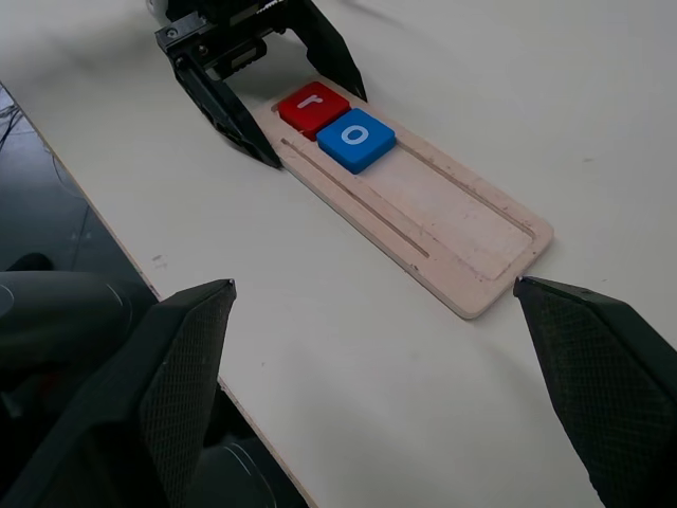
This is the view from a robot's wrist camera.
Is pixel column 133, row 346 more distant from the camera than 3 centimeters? Yes.
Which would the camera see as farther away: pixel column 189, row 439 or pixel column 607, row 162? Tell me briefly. Pixel column 607, row 162 is farther.
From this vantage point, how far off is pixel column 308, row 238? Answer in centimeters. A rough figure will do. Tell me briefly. Pixel column 308, row 238 sits about 20 centimeters away.
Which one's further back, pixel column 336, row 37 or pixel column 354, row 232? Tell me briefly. Farther: pixel column 336, row 37
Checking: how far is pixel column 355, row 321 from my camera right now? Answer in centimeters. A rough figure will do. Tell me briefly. The camera is 18 centimeters from pixel column 355, row 321.
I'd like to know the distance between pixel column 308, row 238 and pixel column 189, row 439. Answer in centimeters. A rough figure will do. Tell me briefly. Roughly 13 centimeters in a straight line.
